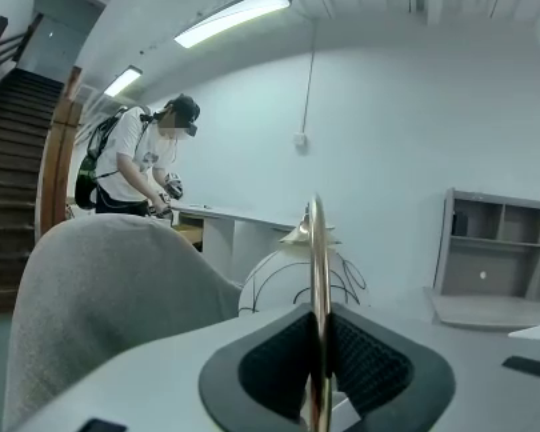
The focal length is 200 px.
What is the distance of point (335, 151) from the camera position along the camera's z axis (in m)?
1.295

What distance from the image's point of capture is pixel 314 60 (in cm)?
138.6

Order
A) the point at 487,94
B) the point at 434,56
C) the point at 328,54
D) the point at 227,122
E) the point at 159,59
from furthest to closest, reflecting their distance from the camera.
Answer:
the point at 159,59 → the point at 227,122 → the point at 328,54 → the point at 434,56 → the point at 487,94

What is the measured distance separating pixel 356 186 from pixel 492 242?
892mm

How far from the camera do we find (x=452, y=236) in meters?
0.781

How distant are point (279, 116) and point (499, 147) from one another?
1.613 meters

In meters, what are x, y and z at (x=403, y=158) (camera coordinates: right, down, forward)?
(0.819, -0.367, 1.045)

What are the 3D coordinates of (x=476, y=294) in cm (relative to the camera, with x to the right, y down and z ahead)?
(116.2, 48.9, 74.9)

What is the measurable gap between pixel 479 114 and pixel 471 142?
0.219 m

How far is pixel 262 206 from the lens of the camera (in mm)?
1609

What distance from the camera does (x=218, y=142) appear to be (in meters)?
1.897

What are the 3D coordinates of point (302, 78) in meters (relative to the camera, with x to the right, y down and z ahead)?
(0.217, -1.136, 1.442)

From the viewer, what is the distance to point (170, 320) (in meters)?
0.324

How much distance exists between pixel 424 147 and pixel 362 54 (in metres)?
0.902

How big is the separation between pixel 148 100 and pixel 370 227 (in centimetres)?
367.1

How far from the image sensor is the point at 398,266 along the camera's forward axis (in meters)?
1.065

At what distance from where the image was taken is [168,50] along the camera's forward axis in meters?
2.054

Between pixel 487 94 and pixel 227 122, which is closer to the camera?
pixel 487 94

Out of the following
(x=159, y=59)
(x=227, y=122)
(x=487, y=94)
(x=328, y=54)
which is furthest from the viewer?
(x=159, y=59)

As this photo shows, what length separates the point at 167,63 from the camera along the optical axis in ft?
7.659

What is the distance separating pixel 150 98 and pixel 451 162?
12.993 feet

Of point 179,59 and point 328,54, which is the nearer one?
point 328,54

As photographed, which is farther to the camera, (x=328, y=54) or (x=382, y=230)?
(x=328, y=54)
